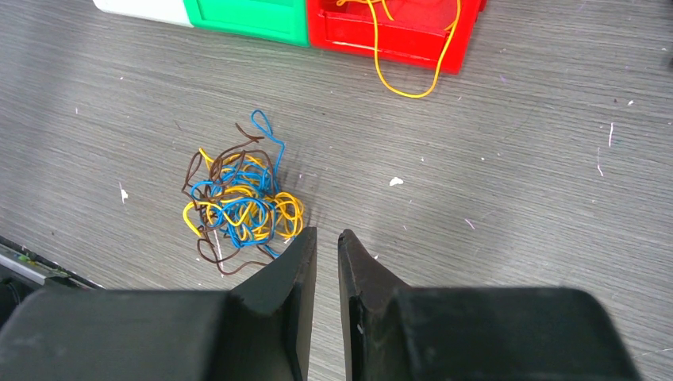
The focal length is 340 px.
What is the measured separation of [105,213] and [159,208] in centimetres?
7.1

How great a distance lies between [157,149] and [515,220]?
33.5 cm

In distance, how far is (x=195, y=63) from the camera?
0.34 metres

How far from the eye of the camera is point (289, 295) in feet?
0.25

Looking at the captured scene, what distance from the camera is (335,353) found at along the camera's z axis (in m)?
0.28

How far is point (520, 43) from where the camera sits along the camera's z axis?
0.26 metres

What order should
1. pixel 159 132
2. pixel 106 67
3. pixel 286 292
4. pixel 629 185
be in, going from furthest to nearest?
pixel 106 67 > pixel 159 132 > pixel 629 185 > pixel 286 292

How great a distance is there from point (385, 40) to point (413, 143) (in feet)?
0.27

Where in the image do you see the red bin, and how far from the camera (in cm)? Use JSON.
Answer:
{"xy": [398, 36], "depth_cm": 24.5}

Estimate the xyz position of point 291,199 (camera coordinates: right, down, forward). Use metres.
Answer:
(-0.035, 0.004, 0.297)

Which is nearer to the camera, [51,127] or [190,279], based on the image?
[190,279]

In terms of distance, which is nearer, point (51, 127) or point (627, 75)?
point (627, 75)

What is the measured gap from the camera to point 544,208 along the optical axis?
0.813ft

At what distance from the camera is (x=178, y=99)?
346 millimetres

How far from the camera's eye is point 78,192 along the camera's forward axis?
1.227 ft

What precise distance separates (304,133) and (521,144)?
0.17m

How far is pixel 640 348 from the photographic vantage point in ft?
0.74

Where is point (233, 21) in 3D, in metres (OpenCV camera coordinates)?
(-0.085, -0.149, 0.293)
